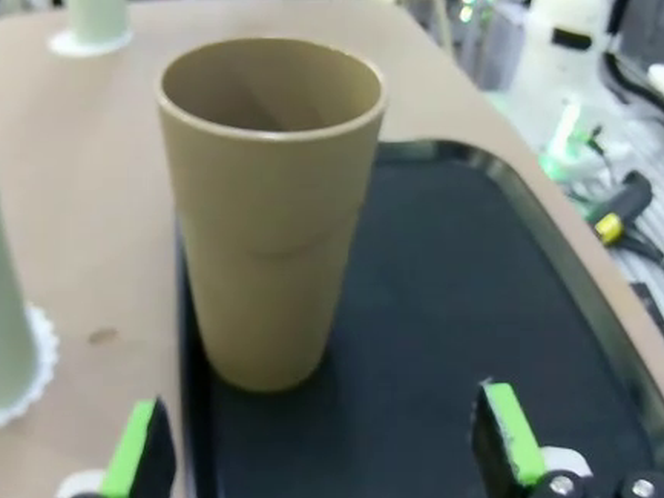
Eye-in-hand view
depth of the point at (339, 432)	10.5 inches
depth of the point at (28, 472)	9.0 inches
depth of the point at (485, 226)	15.4 inches
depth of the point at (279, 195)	7.2 inches
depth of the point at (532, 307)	13.3 inches
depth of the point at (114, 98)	19.2 inches
